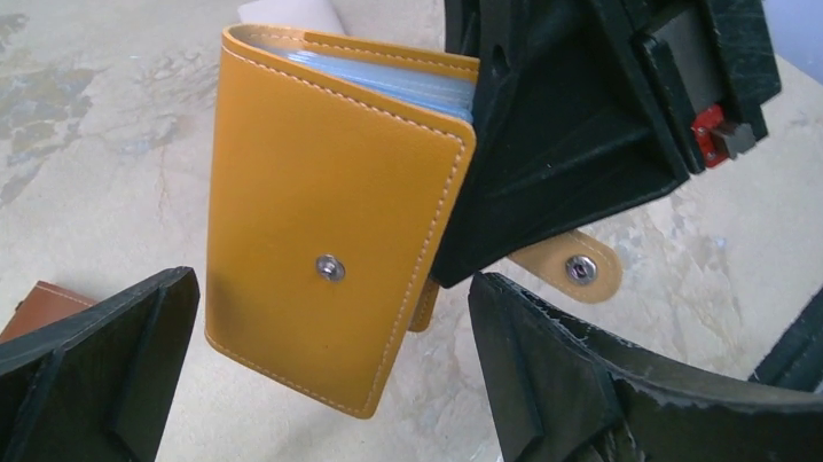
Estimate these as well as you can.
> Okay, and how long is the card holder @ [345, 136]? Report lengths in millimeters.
110 mm
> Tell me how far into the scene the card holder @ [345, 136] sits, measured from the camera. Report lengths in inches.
4.6 in
